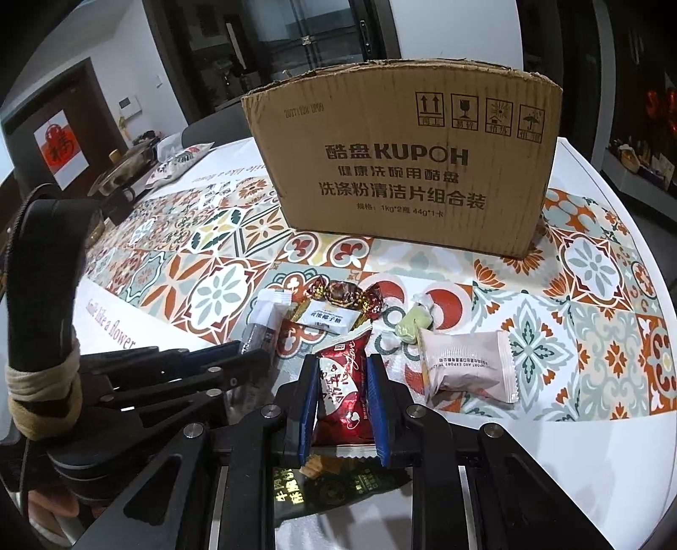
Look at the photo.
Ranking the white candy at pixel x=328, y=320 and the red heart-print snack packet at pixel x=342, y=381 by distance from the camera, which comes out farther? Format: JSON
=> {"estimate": "white candy"}
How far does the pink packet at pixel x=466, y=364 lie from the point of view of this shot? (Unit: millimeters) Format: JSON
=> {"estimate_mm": 125}
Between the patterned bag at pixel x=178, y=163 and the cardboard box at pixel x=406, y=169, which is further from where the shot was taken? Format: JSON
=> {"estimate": "patterned bag"}
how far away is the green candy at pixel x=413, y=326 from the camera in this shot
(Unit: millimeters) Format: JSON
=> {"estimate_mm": 165}
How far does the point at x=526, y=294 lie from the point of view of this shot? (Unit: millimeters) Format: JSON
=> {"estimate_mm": 169}
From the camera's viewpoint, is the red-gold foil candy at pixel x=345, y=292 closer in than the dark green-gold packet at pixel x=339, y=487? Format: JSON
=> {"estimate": false}
